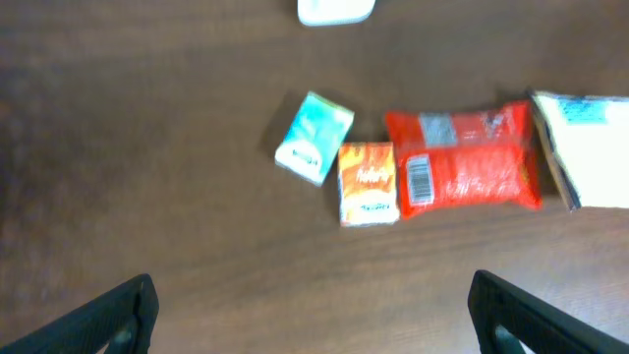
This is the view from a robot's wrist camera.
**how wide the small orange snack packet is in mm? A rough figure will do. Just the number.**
53

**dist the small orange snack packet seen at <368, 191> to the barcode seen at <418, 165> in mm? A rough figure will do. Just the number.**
55

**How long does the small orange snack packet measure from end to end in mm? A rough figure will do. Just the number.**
78

